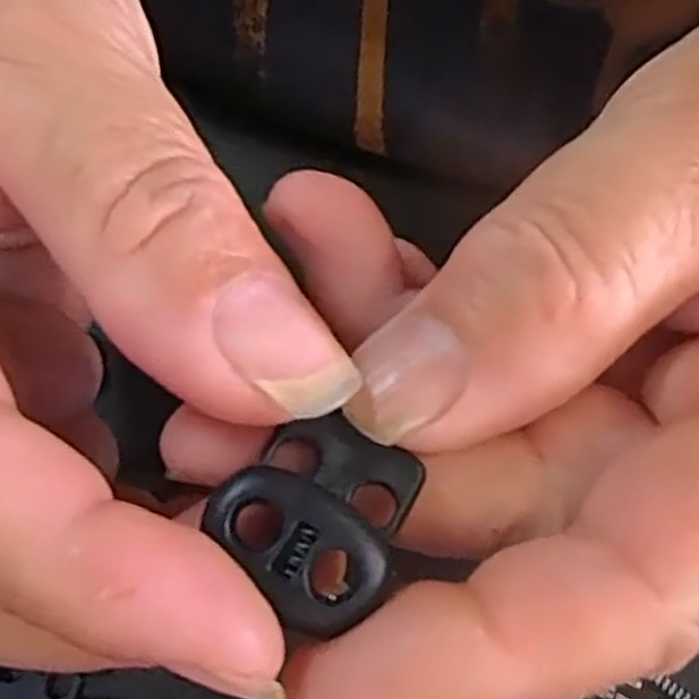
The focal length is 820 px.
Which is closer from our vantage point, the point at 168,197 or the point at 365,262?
the point at 168,197

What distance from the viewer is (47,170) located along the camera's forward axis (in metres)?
0.093

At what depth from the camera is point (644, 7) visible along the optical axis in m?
0.151

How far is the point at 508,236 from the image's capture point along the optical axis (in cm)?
9.4

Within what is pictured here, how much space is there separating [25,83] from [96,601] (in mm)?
57

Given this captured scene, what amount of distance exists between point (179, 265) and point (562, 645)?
57 mm

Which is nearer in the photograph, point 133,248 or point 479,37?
point 133,248

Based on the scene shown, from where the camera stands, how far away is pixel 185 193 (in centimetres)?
9.3

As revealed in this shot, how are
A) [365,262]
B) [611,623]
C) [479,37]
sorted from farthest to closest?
[479,37], [365,262], [611,623]

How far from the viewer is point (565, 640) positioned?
80 millimetres

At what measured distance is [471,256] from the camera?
9.6 cm

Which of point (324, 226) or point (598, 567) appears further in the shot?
point (324, 226)

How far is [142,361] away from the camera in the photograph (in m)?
0.091

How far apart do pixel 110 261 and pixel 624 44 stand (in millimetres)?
124

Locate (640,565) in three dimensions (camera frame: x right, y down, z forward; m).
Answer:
(0.029, 0.022, 0.081)

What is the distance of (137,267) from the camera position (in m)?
0.090

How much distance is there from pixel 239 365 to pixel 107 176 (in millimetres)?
26

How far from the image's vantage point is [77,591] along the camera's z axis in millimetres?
76

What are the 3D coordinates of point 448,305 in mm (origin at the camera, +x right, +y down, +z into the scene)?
(12, -5, 96)

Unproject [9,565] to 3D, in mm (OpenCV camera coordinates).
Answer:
(-31, 20, 77)

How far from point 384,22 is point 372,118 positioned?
0.78 inches

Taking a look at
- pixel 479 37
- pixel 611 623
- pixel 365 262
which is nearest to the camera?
pixel 611 623
